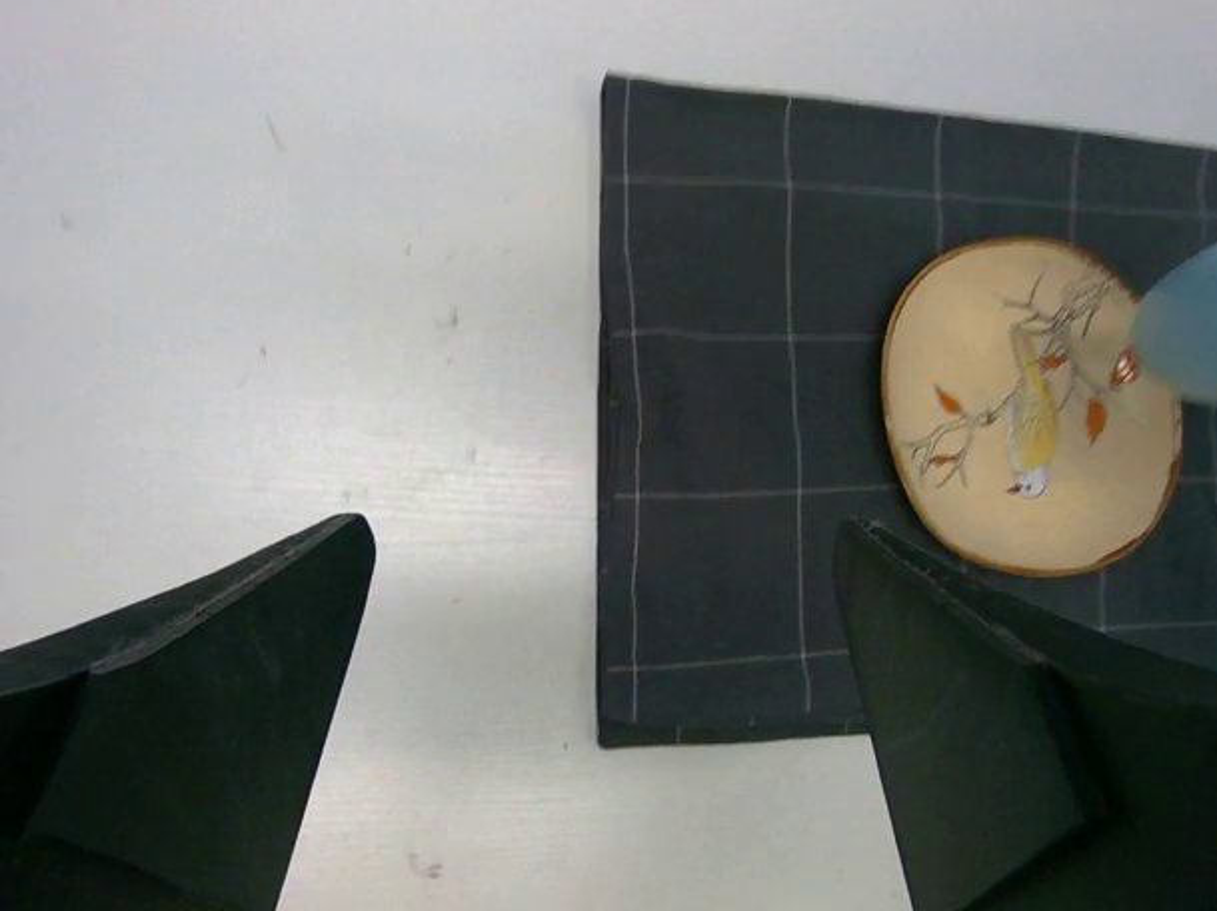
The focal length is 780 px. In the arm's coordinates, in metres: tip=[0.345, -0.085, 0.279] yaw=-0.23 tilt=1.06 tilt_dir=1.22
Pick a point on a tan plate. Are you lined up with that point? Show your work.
Tan plate: pixel (1032, 436)
Spot straight below the gripper: (508, 557)
Offset right in the image ~ 0.303 m
Offset up in the image ~ 0.074 m
Image right, in the arm's axes = (cos(yaw), sin(yaw)) = (cos(-0.23), sin(-0.23)) = (0.974, -0.228)
Image up, in the arm's axes = (-sin(yaw), cos(yaw)) = (0.228, 0.974)
Move = offset right * image right + offset up * image up = 0.303 * (0.974, -0.228) + 0.074 * (0.228, 0.974) = (0.312, 0.003) m
Target = tip + move = (0.345, -0.085) + (0.312, 0.003) = (0.657, -0.082) m
Length of the move = sqrt(0.312**2 + 0.003**2) = 0.312 m
Lined up (within 0.02 m)? 0.312 >= 0.02, so no
